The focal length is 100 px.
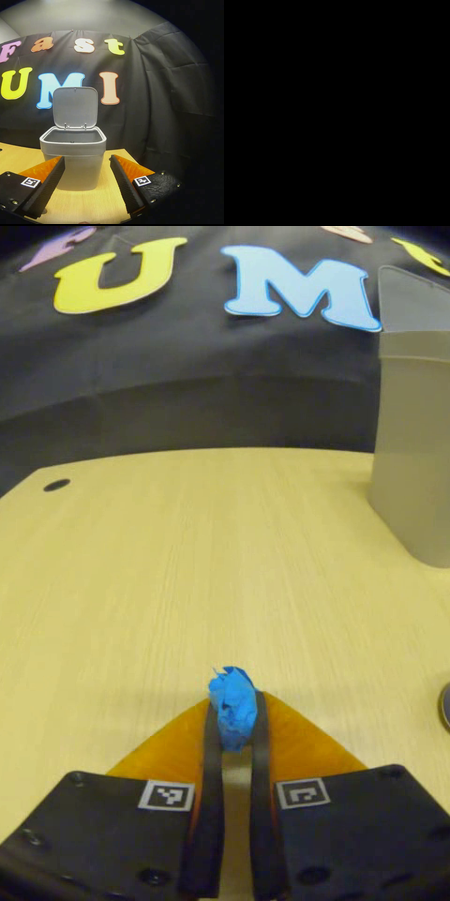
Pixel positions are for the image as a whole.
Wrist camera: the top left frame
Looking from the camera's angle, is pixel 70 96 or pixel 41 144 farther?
pixel 70 96

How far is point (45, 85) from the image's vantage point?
0.554m

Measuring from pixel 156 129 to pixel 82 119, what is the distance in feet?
2.056

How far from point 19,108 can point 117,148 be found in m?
0.871

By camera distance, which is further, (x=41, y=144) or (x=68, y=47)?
(x=68, y=47)

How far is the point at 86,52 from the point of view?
2.175ft

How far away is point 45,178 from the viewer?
5.9 cm

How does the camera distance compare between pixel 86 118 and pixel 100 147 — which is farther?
pixel 86 118

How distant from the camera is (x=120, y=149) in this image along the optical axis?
78.9cm

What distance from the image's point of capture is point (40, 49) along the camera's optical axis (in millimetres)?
507

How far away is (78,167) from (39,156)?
43.1 cm

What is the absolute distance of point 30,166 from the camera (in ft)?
1.049

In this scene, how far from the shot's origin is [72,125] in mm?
412

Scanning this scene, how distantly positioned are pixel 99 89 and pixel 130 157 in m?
0.606

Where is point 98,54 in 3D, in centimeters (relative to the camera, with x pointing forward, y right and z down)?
(70.4, -8.5, -55.4)

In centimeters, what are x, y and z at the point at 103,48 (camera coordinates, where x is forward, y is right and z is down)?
(72.3, -3.3, -65.4)

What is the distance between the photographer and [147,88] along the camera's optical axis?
2.778ft
